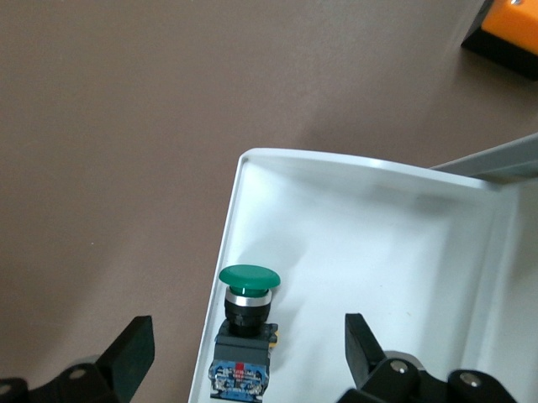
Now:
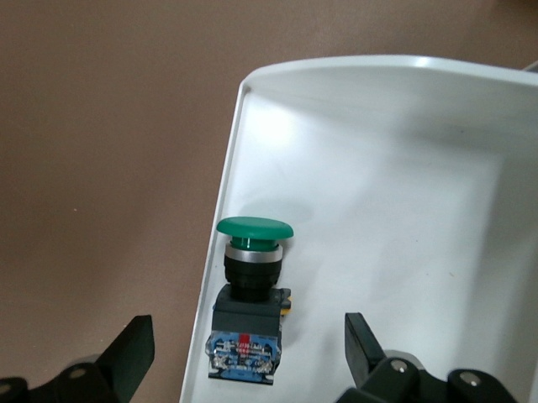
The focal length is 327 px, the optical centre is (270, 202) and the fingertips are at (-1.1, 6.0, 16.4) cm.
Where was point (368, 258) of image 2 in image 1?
[341, 299]
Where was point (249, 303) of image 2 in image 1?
[243, 338]
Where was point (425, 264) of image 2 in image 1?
[388, 304]
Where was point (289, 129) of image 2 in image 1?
[278, 195]
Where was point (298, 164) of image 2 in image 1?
[285, 223]
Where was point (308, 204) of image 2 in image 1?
[294, 254]
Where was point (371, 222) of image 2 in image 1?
[344, 270]
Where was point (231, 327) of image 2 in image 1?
[229, 357]
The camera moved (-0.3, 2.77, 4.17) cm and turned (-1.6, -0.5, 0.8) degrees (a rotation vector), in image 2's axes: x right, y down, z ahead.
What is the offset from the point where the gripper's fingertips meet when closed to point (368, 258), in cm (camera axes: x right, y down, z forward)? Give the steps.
Match in image 1: (341, 299)
Lens distortion: small
Corrected for the turn = (341, 299) rotated by (1.6, 0.5, -0.8) degrees = (345, 288)
Disparity in y = 288 − 258 = 30 px
Pixels from centre = 288 − 202 = 86 px
Depth = (focal length × move down − pixels from centre × move ahead) / disparity = (327 × 2.77 − 86 × 4.17) / 30 = (905.79 − 358.62) / 30 = 547.17 / 30 = 18.2 cm
Right of the camera = (x − centre x) × depth / focal length = (368 − 270) × 18.2 / 327 = 5.5 cm
Down from the camera = (y − centre y) × depth / focal length = (258 − 202) × 18.2 / 327 = 3.1 cm
From the fingertips = (right, down, depth) − fingertips = (5.5, 3.1, 18.2) − (-1.1, 6.0, 16.4) = (6.6, -2.9, 1.8) cm
Is that point where the fingertips would close? no
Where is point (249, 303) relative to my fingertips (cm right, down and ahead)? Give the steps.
Match in image 1: (243, 338)
Lens distortion: small
Corrected for the turn = (243, 338) rotated by (1.6, 0.5, -0.8) degrees = (248, 328)
Disparity in y = 328 − 303 = 25 px
Pixels from centre = 328 − 202 = 126 px
Depth = (focal length × move down − pixels from centre × move ahead) / disparity = (327 × 2.77 − 126 × 4.17) / 25 = (905.79 − 525.42) / 25 = 380.37 / 25 = 15.2 cm
Right of the camera = (x − centre x) × depth / focal length = (249 − 270) × 15.2 / 327 = -1.0 cm
Down from the camera = (y − centre y) × depth / focal length = (303 − 202) × 15.2 / 327 = 4.7 cm
From the fingertips = (right, down, depth) − fingertips = (-1.0, 4.7, 15.2) − (-1.1, 6.0, 16.4) = (0.1, -1.3, -1.2) cm
Is that point where the fingertips would close? maybe
